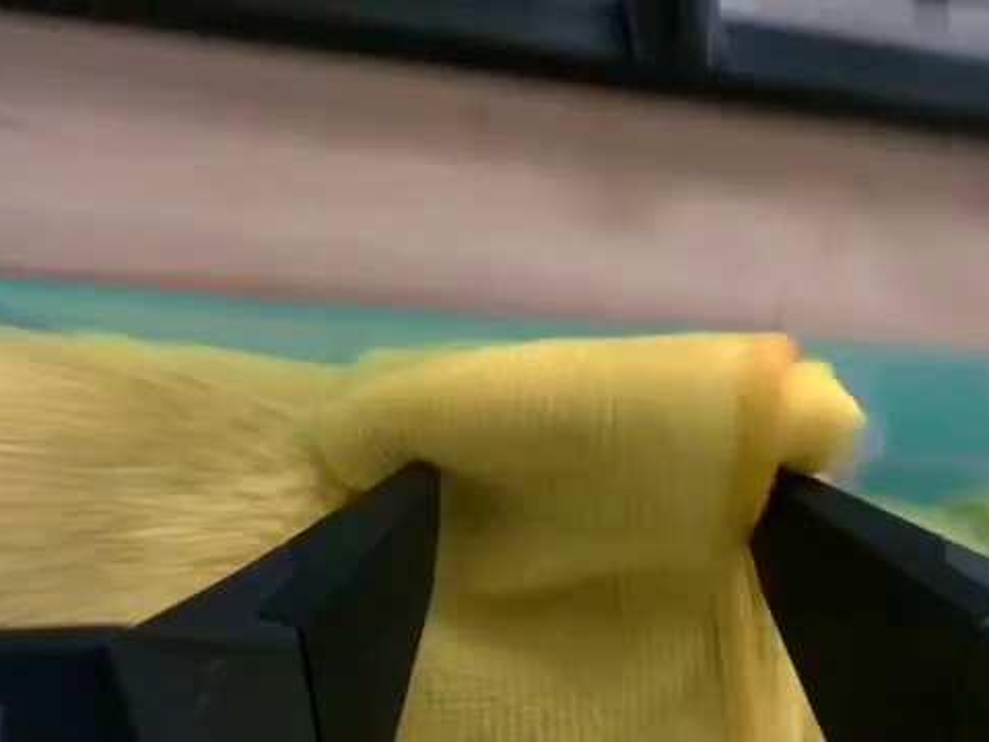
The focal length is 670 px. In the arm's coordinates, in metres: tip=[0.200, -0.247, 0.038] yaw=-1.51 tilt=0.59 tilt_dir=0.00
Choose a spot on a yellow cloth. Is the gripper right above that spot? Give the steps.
Yellow cloth: pixel (639, 666)
Spot straight below the gripper: (596, 488)
Offset right in the picture ~ 0.007 m
Offset up in the picture ~ -0.028 m
Picture right, in the arm's axes = (cos(yaw), sin(yaw)) = (cos(-1.51), sin(-1.51)) = (0.061, -0.998)
Picture up, in the arm's axes = (-sin(yaw), cos(yaw)) = (0.998, 0.061)
Move = offset right * picture right + offset up * picture up = 0.007 * (0.061, -0.998) + (-0.028) * (0.998, 0.061) = (-0.028, -0.009) m
Target = tip + move = (0.200, -0.247) + (-0.028, -0.009) = (0.172, -0.256) m
Distance to move = sqrt((-0.028)**2 + (-0.009)**2) = 0.029 m
Lined up (within 0.02 m)? 0.029 >= 0.02, so no
